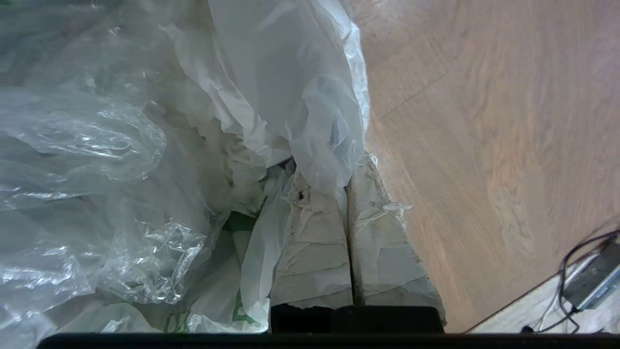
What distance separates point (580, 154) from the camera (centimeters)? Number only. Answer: 63.6
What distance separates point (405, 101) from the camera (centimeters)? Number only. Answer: 48.2
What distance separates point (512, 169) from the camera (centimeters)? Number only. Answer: 60.7
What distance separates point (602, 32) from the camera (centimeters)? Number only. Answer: 51.0
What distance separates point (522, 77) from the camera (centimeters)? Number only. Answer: 51.3
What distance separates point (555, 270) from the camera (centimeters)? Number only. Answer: 82.2
